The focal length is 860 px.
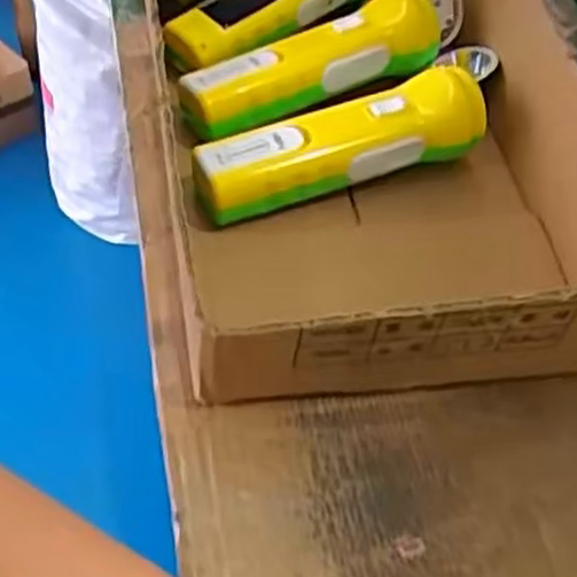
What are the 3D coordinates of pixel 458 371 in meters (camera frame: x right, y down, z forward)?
(0.080, 0.039, 0.412)

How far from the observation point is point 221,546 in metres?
0.369

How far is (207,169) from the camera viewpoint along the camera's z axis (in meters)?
0.457

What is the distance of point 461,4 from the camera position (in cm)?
57.7

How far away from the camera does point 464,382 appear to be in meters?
0.427

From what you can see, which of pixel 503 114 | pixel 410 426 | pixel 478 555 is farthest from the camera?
pixel 503 114

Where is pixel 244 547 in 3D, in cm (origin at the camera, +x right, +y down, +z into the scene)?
(-1.9, 11.2, 36.9)

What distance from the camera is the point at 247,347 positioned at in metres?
0.367

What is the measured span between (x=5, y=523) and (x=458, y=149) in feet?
1.065

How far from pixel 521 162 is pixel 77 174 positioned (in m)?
0.920

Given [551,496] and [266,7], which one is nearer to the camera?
[551,496]

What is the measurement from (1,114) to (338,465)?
128.5cm

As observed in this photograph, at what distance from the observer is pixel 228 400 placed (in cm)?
40.4

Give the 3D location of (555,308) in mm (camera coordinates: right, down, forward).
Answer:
(116, 9, 381)

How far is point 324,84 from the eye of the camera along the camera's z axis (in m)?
0.531

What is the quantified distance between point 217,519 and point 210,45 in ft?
0.957

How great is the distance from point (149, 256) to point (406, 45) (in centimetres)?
22.0

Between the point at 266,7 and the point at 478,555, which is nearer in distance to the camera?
the point at 478,555

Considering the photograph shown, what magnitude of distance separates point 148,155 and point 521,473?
27.1 centimetres

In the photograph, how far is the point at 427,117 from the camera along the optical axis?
48.6 cm

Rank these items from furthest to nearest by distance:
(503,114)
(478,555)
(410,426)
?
(503,114) > (410,426) > (478,555)

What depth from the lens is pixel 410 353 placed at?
39.1cm
